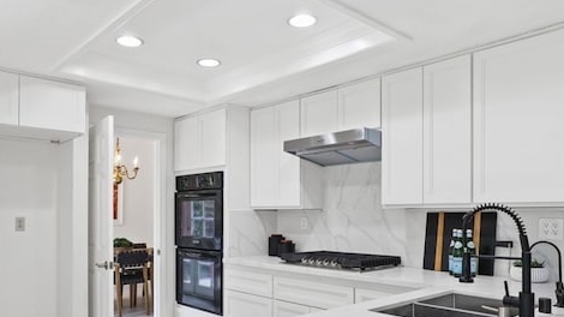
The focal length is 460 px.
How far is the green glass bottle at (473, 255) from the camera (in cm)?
283.2
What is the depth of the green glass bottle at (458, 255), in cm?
278.1
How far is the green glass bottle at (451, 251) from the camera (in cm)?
287.7
